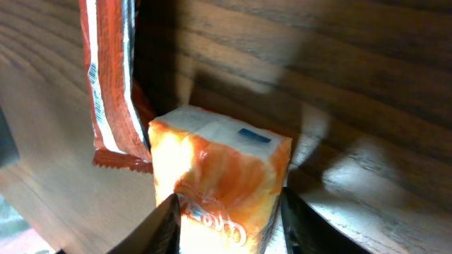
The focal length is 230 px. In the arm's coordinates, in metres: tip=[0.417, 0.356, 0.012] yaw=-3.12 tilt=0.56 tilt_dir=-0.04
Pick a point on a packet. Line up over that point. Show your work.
Packet: pixel (220, 158)
Spot straight below the gripper: (223, 210)
Offset right in the picture ≈ 0.003 m
Offset up in the picture ≈ 0.029 m
Picture right, in the arm's axes = (cos(yaw), sin(yaw)) = (cos(-3.12), sin(-3.12)) = (-1.000, -0.022)
Picture up, in the arm's axes = (-sin(yaw), cos(yaw)) = (0.022, -1.000)
Move = offset right · picture right + offset up · picture up = 0.003 · (-1.000, -0.022) + 0.029 · (0.022, -1.000) = (-0.002, -0.029) m
Target = tip + move = (0.417, 0.356) + (-0.002, -0.029) = (0.415, 0.327) m
Distance to move = √((-0.002)² + (-0.029)²) = 0.029 m
Already lined up (within 0.02 m)? 0.029 ≥ 0.02, so no
